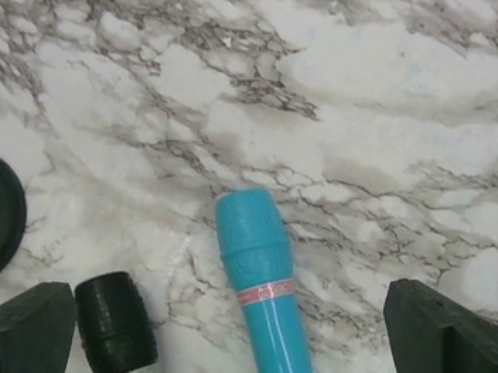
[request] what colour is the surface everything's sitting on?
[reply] white with grey-brown veins
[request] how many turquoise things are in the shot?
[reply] just one
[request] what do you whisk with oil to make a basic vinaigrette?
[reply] vinegar
[request] Is the blue microphone at pixel (276,346) to the gripper's left or to its right?
[reply] right
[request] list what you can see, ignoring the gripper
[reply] A blue flashlight-like cylinder, a short black ribbed cylindrical thing and part of a round black object, all on a marbled surface.
